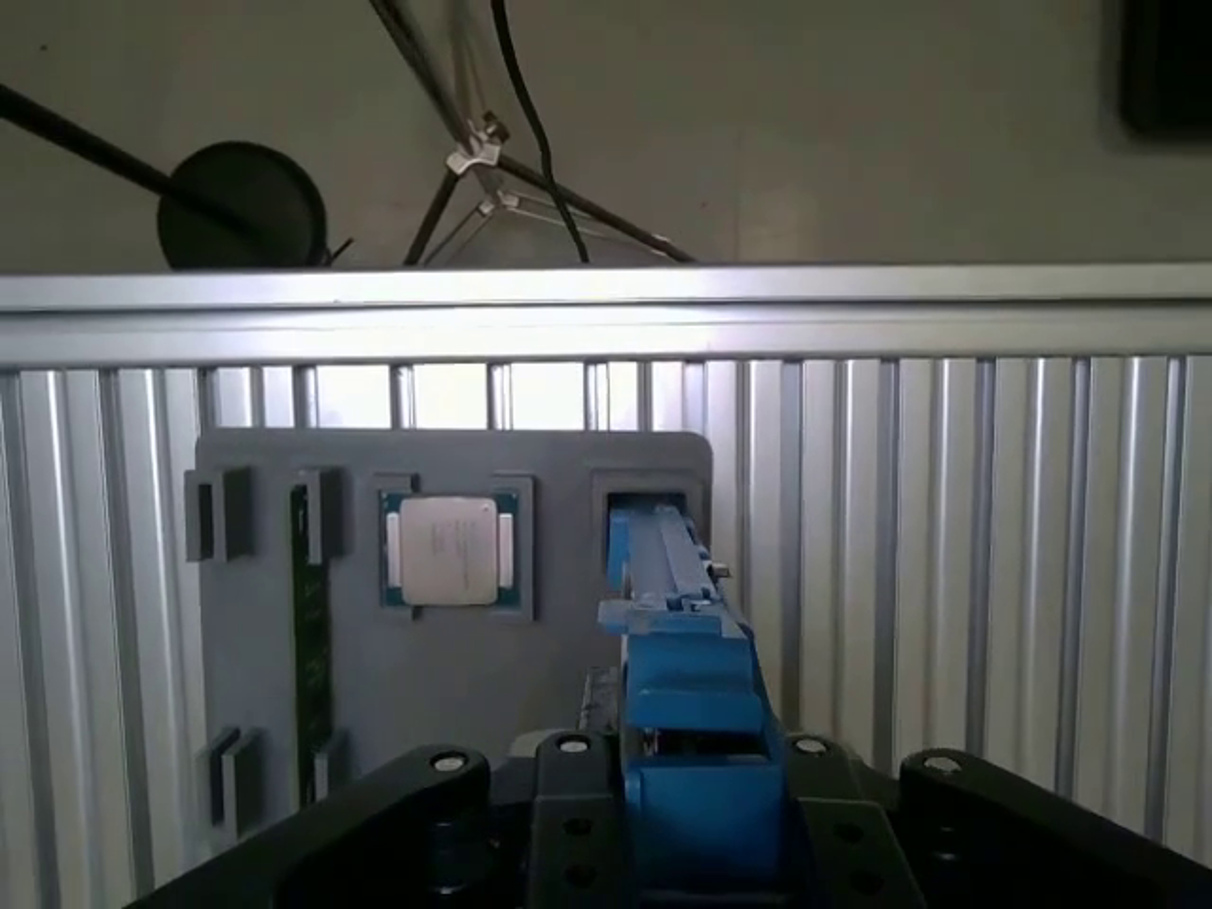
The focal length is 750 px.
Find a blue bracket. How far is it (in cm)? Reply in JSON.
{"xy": [705, 781], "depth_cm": 10.3}
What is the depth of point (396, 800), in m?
0.097
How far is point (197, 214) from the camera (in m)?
1.005
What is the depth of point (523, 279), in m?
0.302
